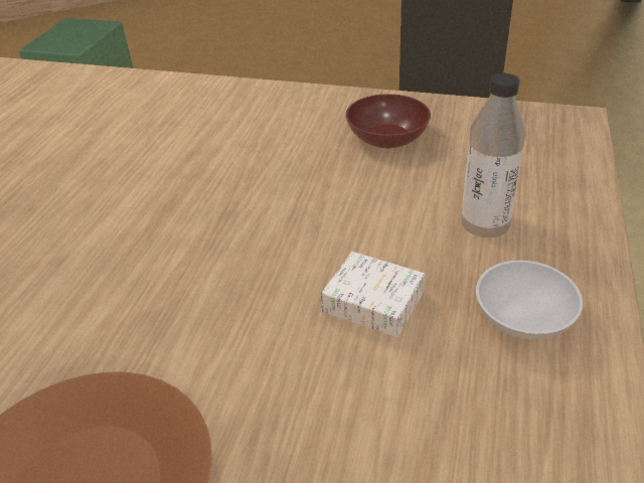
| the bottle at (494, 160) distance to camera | 70 cm. |
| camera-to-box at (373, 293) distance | 67 cm. |
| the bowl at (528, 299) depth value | 69 cm. |
